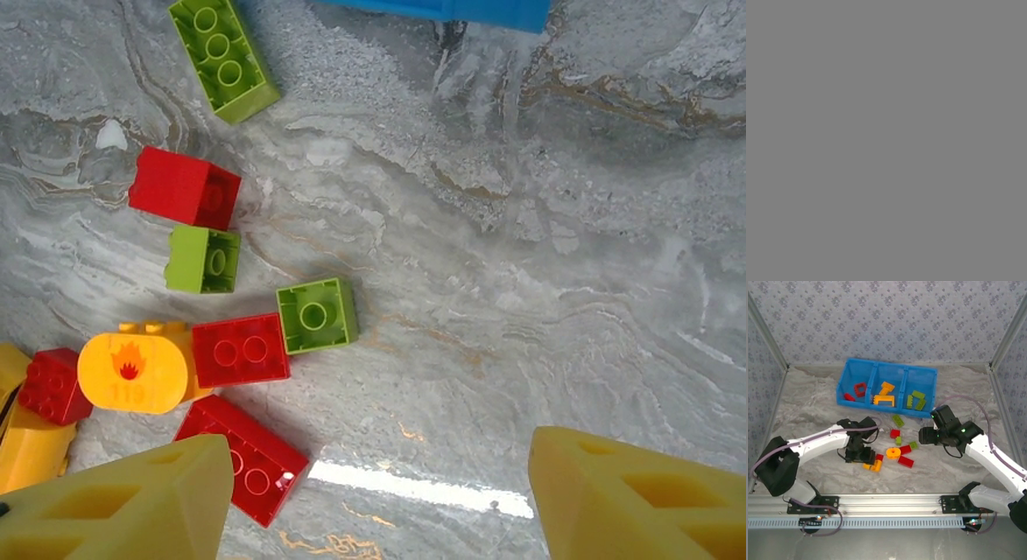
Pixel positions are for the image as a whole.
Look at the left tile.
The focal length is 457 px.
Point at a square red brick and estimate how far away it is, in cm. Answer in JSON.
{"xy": [52, 386], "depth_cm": 24.3}
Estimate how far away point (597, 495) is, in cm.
6.7
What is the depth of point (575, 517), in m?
0.074
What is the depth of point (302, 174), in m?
0.239
